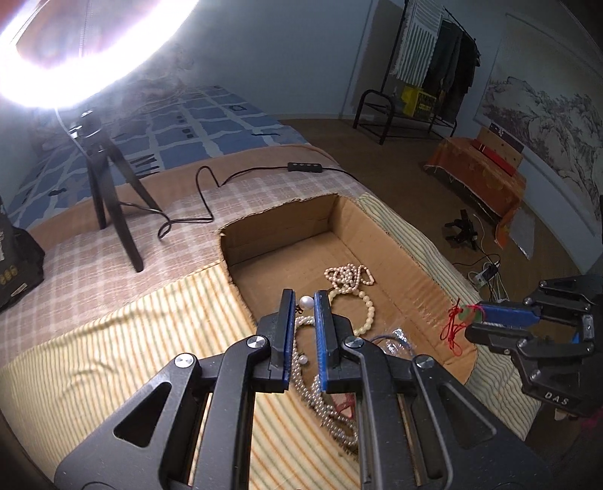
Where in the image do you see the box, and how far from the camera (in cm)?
(279, 222), 26.4 cm

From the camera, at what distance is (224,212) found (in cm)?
32.8

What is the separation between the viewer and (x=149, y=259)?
0.818 feet

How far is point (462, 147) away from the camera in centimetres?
118.7

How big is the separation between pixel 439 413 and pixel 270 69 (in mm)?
1726

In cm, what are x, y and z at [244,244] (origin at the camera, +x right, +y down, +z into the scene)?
(-6.4, 0.6, 25.0)

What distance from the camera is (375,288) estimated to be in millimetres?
271

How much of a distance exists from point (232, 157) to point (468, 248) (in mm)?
1076

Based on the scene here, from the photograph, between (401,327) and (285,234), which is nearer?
(401,327)

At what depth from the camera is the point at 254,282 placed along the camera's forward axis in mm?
248

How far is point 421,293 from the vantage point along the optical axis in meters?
0.230

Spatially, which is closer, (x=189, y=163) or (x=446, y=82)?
(x=189, y=163)

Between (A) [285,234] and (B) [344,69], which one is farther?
(B) [344,69]

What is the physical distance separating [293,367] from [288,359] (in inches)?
5.40

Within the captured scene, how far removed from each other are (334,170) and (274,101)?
53.18 inches

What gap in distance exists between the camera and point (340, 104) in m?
1.781

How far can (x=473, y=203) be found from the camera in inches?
48.37

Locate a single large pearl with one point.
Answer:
(305, 302)

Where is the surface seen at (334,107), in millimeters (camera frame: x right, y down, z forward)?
(270, -1128, 1766)
